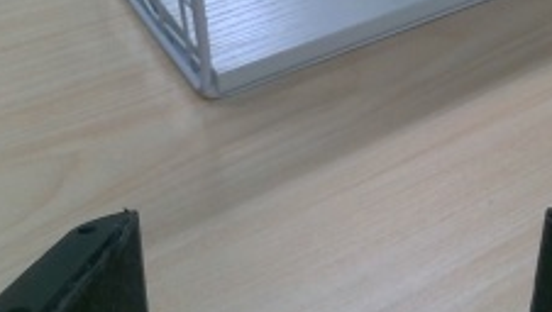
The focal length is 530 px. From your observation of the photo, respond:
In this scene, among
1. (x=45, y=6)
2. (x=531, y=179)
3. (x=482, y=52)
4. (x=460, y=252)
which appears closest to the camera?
(x=460, y=252)

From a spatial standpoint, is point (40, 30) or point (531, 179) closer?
point (531, 179)

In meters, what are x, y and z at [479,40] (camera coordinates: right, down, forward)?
(0.094, -0.053, 0.248)

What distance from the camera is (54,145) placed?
0.202 metres

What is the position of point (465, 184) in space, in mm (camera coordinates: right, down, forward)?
(69, 10, 191)

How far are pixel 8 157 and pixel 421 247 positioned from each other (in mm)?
152

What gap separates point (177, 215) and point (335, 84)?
90 millimetres

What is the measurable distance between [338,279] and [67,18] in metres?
0.180

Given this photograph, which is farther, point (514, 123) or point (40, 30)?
point (40, 30)

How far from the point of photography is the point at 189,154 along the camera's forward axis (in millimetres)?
200

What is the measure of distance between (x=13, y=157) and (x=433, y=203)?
154 millimetres

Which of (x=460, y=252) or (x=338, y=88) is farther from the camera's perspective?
(x=338, y=88)

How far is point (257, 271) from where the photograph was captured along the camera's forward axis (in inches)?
6.58

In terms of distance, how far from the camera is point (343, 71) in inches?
9.13

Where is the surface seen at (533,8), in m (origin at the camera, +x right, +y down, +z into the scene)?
(0.127, -0.072, 0.265)

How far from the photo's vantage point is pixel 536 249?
0.567ft

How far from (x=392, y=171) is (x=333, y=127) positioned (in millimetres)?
30

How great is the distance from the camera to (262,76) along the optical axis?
220 millimetres

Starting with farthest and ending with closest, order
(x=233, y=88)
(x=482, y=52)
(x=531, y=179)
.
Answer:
(x=482, y=52), (x=233, y=88), (x=531, y=179)

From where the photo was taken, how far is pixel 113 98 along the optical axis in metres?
0.219

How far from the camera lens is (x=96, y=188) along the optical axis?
0.189 meters

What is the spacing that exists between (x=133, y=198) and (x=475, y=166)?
12.5 centimetres

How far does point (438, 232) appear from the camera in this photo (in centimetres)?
17.7
